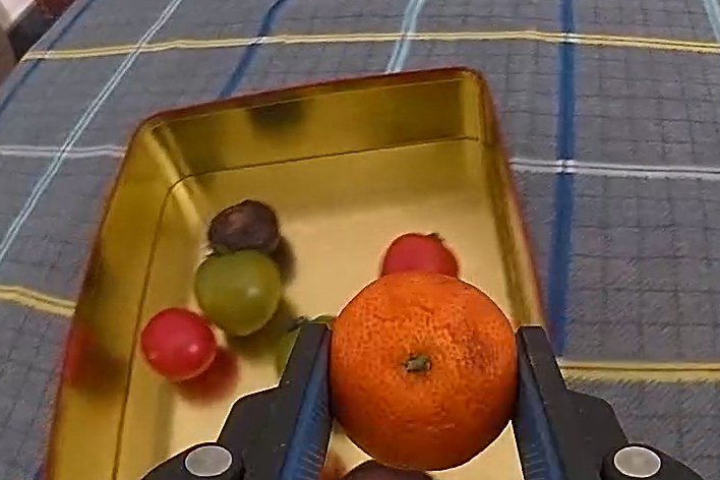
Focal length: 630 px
Is the list [the orange tangerine at <423, 368>, the green grape at <239, 288>] already sorted by image x from smallest to largest, with x growing rightward?
no
If a cover slid in from the right edge of the image, would the green grape at <239, 288> be hidden after or before the orange tangerine at <423, 368>?
after
After exchanging the positions of the orange tangerine at <423, 368> and the green grape at <239, 288>, would the camera see the green grape at <239, 288> as the nearer of the two?
yes
